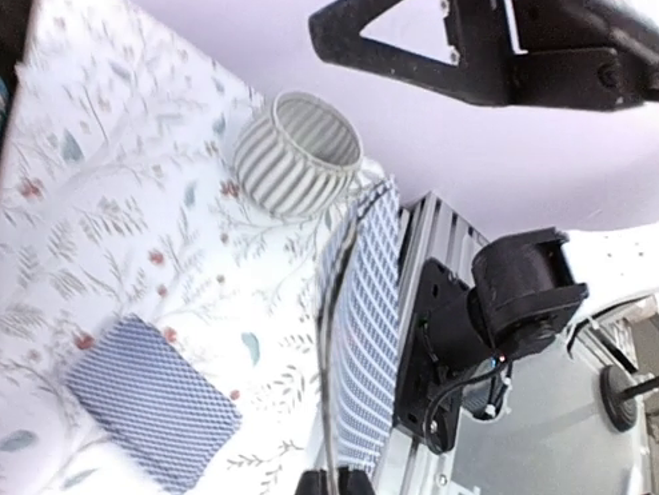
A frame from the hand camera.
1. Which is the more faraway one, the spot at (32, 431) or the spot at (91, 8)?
The spot at (91, 8)
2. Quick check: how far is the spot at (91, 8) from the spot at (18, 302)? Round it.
About 33 cm
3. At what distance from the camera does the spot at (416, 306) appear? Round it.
About 42 cm
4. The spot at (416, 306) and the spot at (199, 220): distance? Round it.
About 21 cm
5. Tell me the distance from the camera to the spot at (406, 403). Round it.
About 35 cm
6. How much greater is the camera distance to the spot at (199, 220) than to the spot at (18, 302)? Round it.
About 11 cm
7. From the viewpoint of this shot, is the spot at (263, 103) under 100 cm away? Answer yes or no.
Yes
